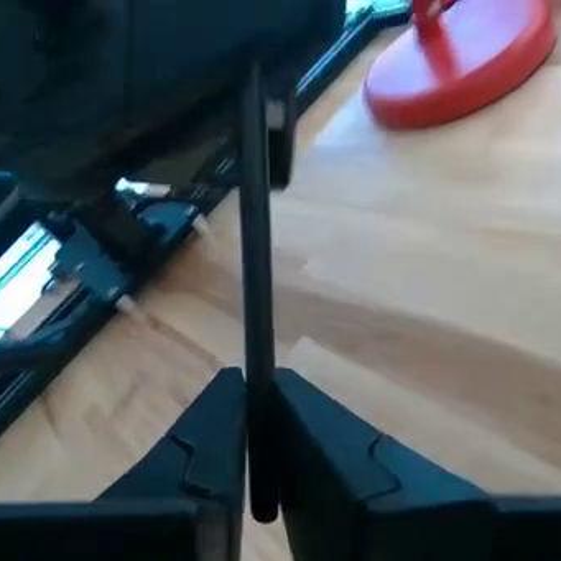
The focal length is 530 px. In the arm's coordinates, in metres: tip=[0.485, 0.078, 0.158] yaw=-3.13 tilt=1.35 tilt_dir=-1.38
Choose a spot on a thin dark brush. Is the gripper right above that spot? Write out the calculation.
Thin dark brush: pixel (252, 247)
Where the gripper would land: below the picture
Gap right in the picture ≈ 0.015 m
Gap up in the picture ≈ 0.009 m
Picture right, in the arm's axes = (cos(yaw), sin(yaw)) = (cos(-3.13), sin(-3.13)) = (-1.000, -0.012)
Picture up, in the arm's axes = (-sin(yaw), cos(yaw)) = (0.012, -1.000)
Move = gap right * picture right + gap up * picture up = 0.015 * (-1.000, -0.012) + 0.009 * (0.012, -1.000) = (-0.015, -0.009) m
New position = tip + move = (0.485, 0.078) + (-0.015, -0.009) = (0.470, 0.069) m
Length of the move = sqrt((-0.015)^2 + (-0.009)^2) = 0.017 m
Lined up (within 0.02 m)? 0.017 < 0.02, so yes
